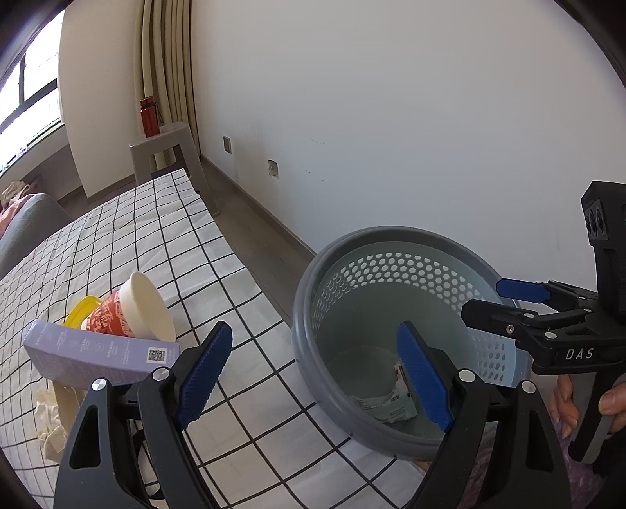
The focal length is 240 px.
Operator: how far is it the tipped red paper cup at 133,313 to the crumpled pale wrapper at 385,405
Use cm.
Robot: around 37.1 centimetres
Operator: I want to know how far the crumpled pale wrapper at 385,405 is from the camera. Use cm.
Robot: around 33.5 centimetres
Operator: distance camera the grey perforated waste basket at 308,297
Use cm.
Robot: around 20.6 centimetres
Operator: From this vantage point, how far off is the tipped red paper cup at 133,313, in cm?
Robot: around 14.2 centimetres
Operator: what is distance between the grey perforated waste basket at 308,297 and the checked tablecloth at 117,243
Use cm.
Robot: around 32.2 centimetres
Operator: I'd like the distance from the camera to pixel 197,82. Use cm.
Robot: around 110.1 centimetres
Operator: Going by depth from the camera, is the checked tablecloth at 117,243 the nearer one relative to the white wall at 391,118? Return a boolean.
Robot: true
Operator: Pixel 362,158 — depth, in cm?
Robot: around 50.1 centimetres
